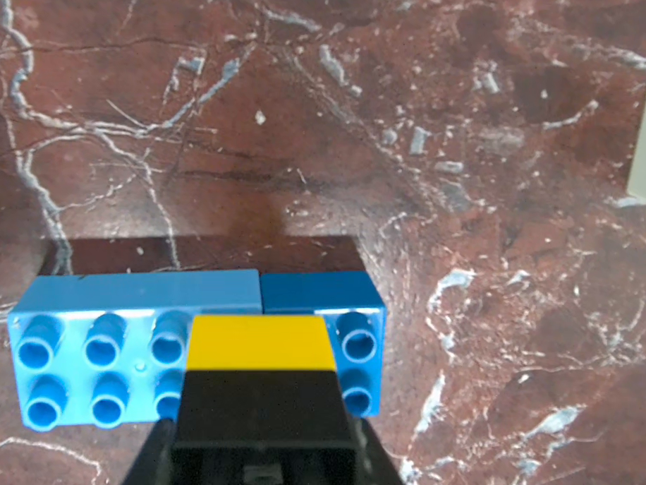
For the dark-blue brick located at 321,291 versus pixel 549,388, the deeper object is pixel 549,388.
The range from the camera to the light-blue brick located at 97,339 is 4.5 inches.
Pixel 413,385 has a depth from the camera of 6.5 inches.
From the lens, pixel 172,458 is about 3.4 inches away.
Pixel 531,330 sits 6.5 inches from the camera.
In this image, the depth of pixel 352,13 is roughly 4.6 inches.
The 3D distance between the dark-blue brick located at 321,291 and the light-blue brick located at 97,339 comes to 2.3 inches.
